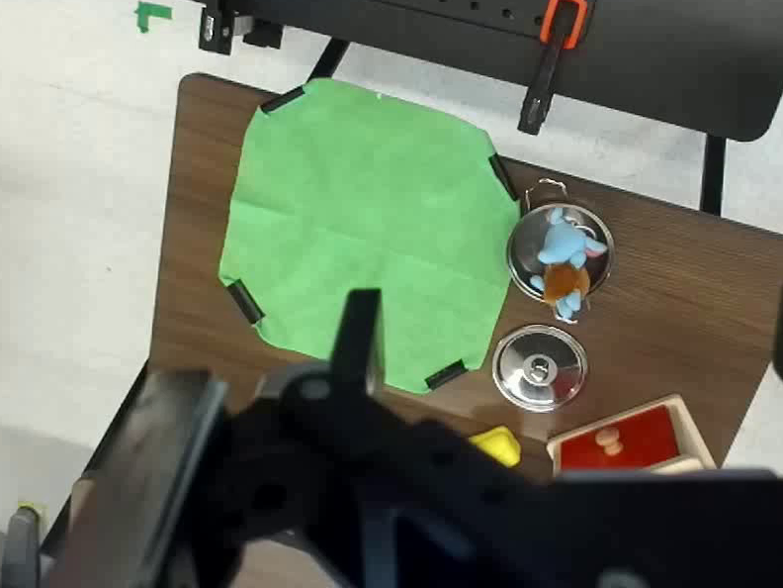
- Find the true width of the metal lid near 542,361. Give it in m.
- I'd estimate 0.097 m.
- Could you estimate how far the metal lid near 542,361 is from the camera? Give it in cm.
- Its depth is about 74.4 cm.
